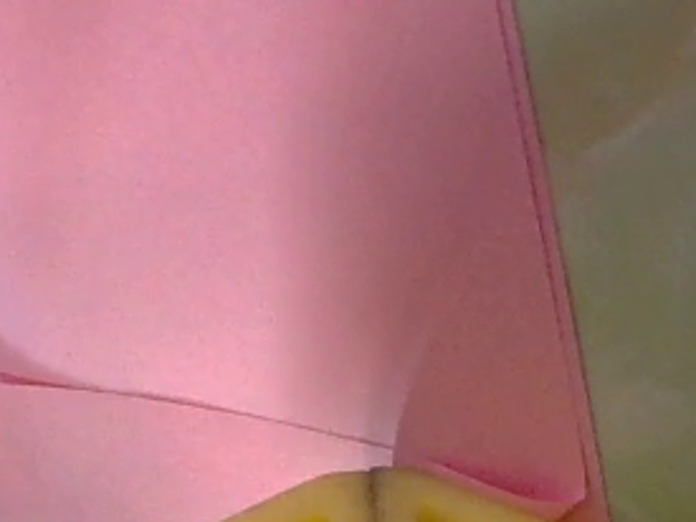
[request] The point at x=370, y=148 or the point at x=315, y=444, farther from camera?
Options: the point at x=315, y=444 | the point at x=370, y=148
[reply] the point at x=315, y=444
[request] distance camera the point at x=391, y=383
Options: 3.5 in | 2.3 in | 1.4 in
[reply] 3.5 in
[request] Give me the depth of the point at x=499, y=107.
Options: 1.4 in | 2.7 in | 9.7 in | 5.1 in
[reply] 2.7 in
[request] Where along the depth axis is the point at x=611, y=89, counting from the camera?
Options: 2.5 in | 5.3 in
[reply] 2.5 in
[request] Give an estimate of the distance between the point at x=611, y=89 and the point at x=391, y=383.
Options: 0.2 in | 0.4 in | 0.7 in | 1.5 in
[reply] 1.5 in
[request] the depth at the point at x=244, y=127?
Options: 6.4 in | 11.9 in | 1.8 in | 3.4 in
[reply] 3.4 in
[request] Quick check: how far is the point at x=499, y=107 from the point at x=315, y=444?
Options: 1.8 in | 2.9 in
[reply] 1.8 in
[request] Not the pixel distance, the real one: how far is the point at x=370, y=148 from the point at x=244, y=127?
[reply] 0.6 in
